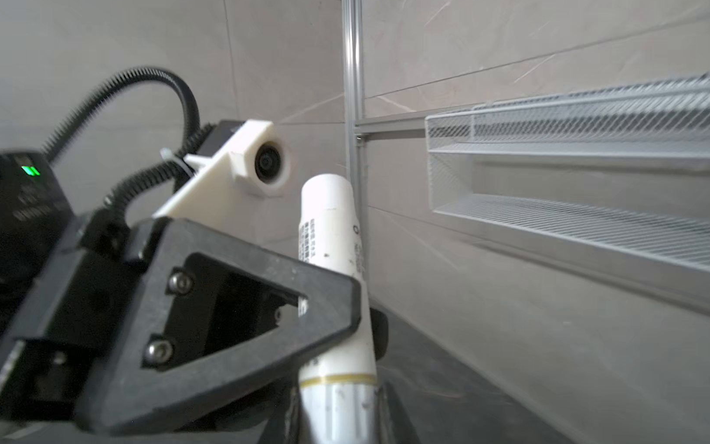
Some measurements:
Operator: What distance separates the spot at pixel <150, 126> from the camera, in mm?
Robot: 537 millimeters
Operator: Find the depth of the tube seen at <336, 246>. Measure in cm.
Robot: 10.3 centimeters
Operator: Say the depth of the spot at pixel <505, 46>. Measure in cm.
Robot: 44.8 centimeters
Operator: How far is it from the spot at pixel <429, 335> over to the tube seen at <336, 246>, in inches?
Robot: 23.7 inches
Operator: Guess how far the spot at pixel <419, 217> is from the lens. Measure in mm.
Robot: 646 millimeters
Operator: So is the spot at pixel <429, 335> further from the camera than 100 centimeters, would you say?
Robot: No
